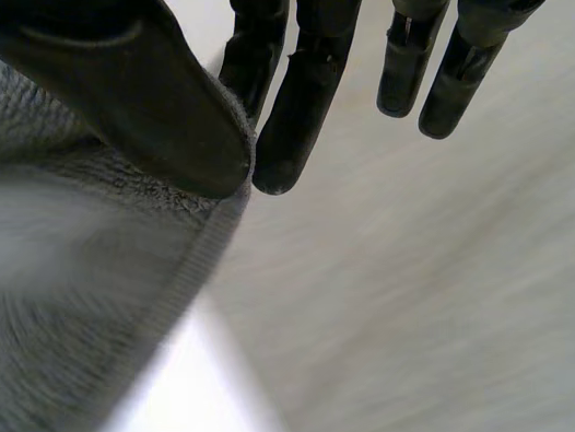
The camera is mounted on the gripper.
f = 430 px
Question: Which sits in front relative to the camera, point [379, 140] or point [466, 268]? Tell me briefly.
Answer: It looks like point [466, 268] is nearer.

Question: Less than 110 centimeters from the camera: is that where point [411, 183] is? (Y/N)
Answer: Y

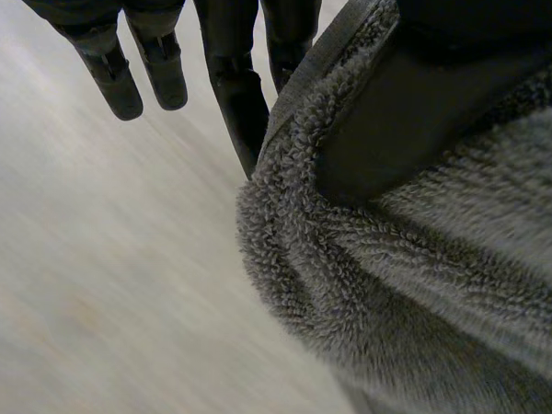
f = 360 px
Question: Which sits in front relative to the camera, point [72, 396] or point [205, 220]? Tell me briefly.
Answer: It looks like point [72, 396] is nearer.

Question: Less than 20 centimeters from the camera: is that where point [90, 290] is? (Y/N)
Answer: N

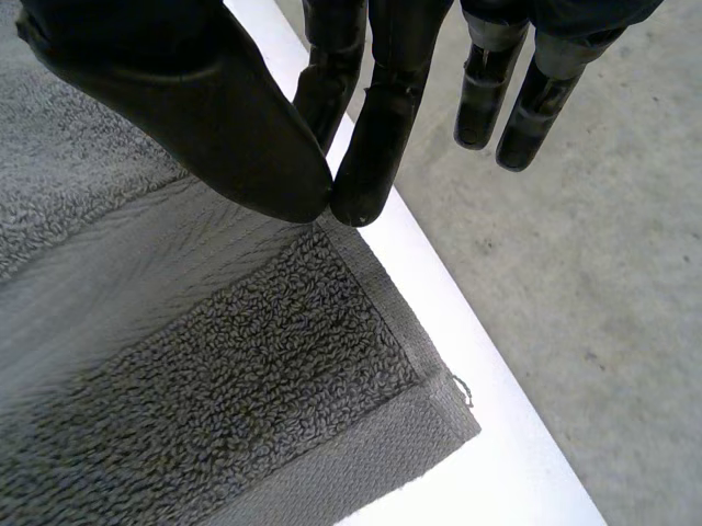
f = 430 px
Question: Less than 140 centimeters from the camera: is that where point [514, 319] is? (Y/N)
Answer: Y

